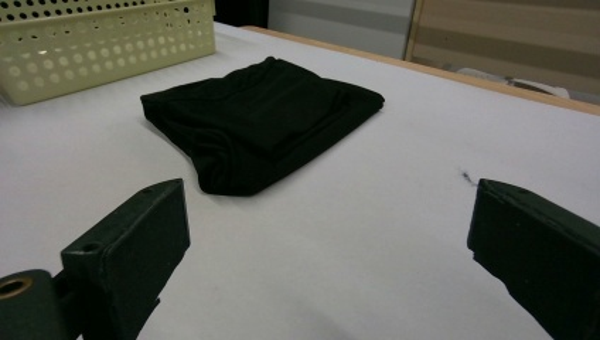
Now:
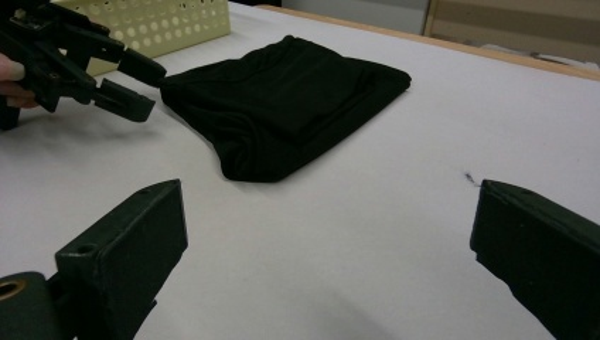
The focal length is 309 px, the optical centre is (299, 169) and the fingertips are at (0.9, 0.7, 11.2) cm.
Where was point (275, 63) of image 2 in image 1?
[256, 82]
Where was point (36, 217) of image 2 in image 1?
[10, 228]
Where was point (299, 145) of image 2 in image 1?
[274, 160]
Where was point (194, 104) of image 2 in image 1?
[175, 120]
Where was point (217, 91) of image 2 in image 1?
[197, 108]
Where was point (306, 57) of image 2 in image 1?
[286, 77]
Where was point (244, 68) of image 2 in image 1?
[225, 87]
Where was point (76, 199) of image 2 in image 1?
[53, 211]
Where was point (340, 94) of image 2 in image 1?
[316, 113]
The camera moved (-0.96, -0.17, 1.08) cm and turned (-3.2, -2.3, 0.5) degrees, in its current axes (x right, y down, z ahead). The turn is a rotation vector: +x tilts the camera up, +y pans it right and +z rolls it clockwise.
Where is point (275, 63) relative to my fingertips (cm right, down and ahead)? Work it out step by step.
Same point in image 1: (256, 82)
Lens distortion: small
Without the rotation = (256, 82) rotated by (3.2, 2.3, -0.5) degrees = (267, 64)
Disparity in x = 267 − 275 = -8 px, too small to triangulate
Depth ≈ 33.6 cm
Right of the camera = (x − centre x) × depth / focal length = (275 − 299) × 33.6 / 309 = -2.6 cm
Down from the camera = (y − centre y) × depth / focal length = (63 − 169) × 33.6 / 309 = -11.5 cm
From the fingertips = (right, down, depth) − fingertips = (-2.6, -11.5, 33.6) − (0.9, 0.7, 11.2) = (-3.5, -12.2, 22.4) cm
Would the fingertips close on that exact spot? no
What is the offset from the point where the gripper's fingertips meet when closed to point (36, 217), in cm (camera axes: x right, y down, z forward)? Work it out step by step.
Same point in image 1: (10, 228)
Lens distortion: small
Without the rotation = (10, 228) rotated by (3.2, 2.3, -0.5) degrees = (35, 211)
Disparity in y = 211 − 217 = -6 px, too small to triangulate
Depth ≈ 19.3 cm
Right of the camera ≈ -16.7 cm
Down from the camera ≈ 3.0 cm
From the fingertips = (right, down, depth) − fingertips = (-16.7, 3.0, 19.3) − (0.9, 0.7, 11.2) = (-17.6, 2.3, 8.1) cm
Would the fingertips close on that exact spot? no
